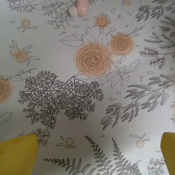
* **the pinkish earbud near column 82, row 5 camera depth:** 16.5cm
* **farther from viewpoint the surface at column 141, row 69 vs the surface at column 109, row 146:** the surface at column 141, row 69
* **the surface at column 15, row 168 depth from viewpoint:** 7.1cm
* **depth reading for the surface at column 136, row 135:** 14.7cm
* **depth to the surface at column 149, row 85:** 16.2cm
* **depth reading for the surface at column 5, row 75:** 15.2cm
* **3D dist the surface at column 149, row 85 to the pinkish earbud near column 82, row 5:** 12.1cm
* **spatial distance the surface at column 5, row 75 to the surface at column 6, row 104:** 3.0cm
